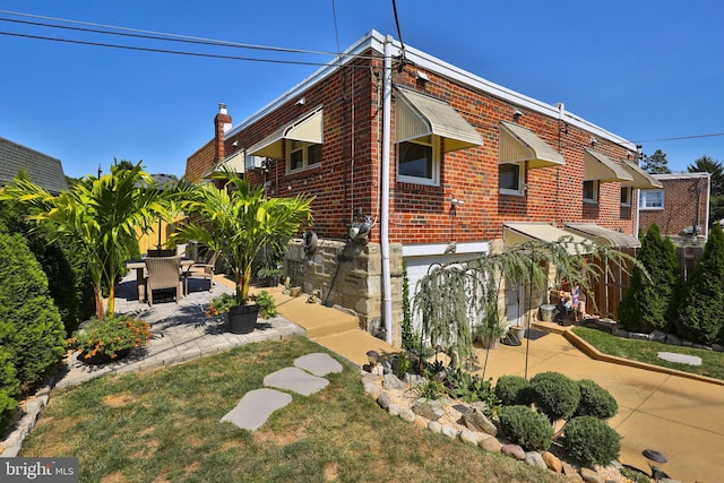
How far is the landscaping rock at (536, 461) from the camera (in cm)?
320.4
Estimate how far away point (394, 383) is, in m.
4.535
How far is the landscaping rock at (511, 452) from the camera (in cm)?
326.2
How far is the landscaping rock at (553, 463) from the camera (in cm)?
318.5
